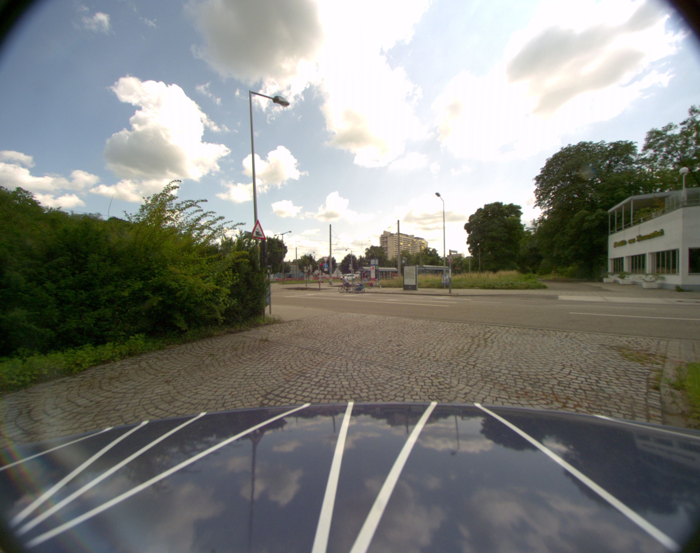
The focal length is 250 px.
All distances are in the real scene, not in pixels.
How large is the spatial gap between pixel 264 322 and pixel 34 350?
16.2ft

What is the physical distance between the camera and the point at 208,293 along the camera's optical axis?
5.53 meters

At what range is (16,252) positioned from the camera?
411cm

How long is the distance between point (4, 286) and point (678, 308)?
22.5 meters

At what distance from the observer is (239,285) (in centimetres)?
749

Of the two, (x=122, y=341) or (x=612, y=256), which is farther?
(x=612, y=256)

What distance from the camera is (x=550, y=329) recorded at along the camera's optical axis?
291 inches

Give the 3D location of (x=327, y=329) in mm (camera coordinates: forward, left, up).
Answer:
(7672, 729, -1549)

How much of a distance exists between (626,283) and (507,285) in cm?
938

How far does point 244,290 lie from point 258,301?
557 mm

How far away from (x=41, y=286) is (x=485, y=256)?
234ft

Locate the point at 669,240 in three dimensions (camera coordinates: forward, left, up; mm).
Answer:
(15341, -19872, 2430)

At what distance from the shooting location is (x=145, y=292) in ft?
18.9

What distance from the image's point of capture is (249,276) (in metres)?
7.72

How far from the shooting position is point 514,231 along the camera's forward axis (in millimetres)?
59207

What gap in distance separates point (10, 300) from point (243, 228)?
15.4 ft

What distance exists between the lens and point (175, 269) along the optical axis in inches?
238

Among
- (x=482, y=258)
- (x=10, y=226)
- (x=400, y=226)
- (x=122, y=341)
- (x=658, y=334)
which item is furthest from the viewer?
(x=482, y=258)

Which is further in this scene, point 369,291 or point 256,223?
point 369,291

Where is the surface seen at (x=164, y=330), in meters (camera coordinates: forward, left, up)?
(6.21, 4.73, -1.28)

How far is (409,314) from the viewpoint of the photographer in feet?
34.1

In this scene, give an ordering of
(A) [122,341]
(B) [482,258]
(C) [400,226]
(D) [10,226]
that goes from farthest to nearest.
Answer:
(B) [482,258], (C) [400,226], (D) [10,226], (A) [122,341]

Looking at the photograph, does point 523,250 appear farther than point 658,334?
Yes
